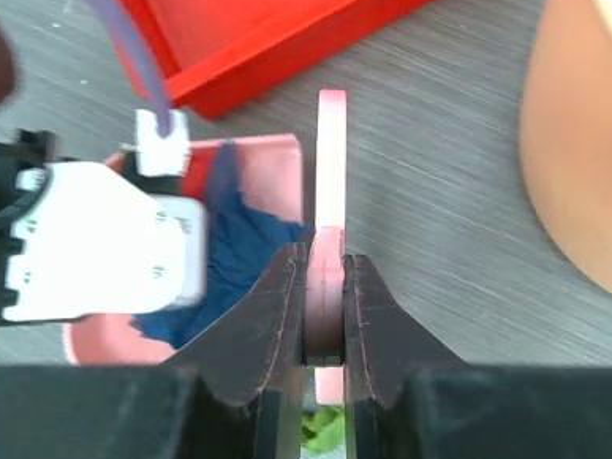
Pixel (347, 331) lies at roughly 9.9 cm from the camera.
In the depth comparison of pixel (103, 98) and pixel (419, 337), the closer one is pixel (419, 337).
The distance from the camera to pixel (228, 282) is 35.0 cm.
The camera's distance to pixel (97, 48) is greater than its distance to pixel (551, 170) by 16.3 cm.
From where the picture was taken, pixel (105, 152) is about 43.4 cm away.
